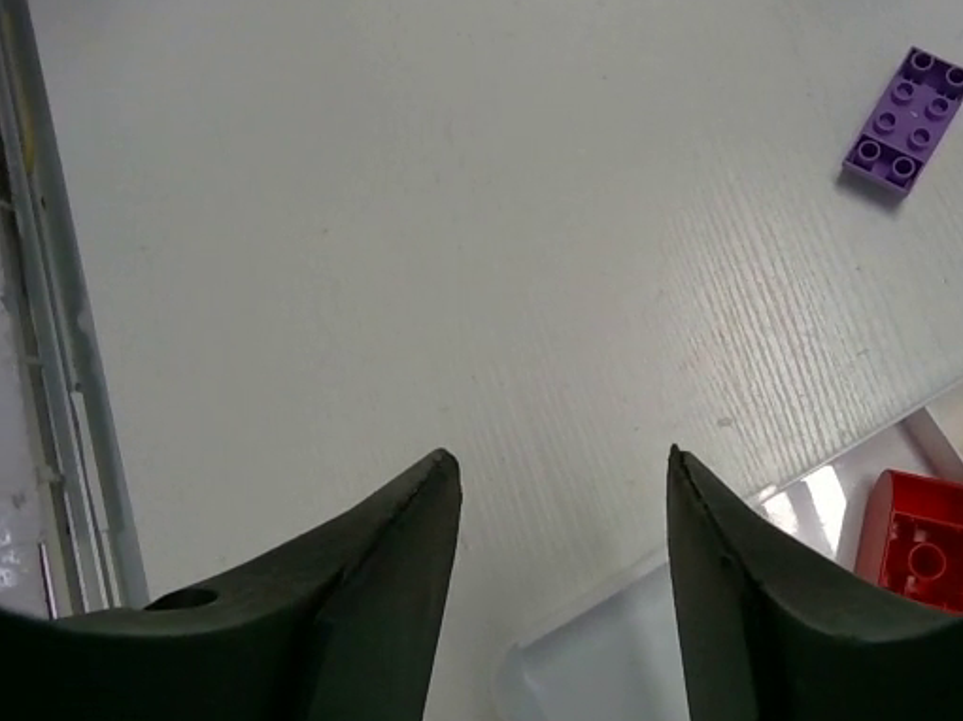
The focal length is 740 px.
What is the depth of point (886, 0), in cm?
35.0
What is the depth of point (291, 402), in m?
0.358
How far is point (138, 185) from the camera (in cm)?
39.2
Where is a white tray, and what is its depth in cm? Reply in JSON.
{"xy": [590, 691], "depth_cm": 31.3}
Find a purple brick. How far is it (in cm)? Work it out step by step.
Location: (905, 129)
Endpoints: (878, 102), (939, 138)
Size in the image = √((939 − 878)² + (138 − 102)²) = 71 px
True size ≈ 3.1 cm
Distance from the camera = focal length × true size / size in the image = 740 × 3.1 / 71 = 32.3 cm
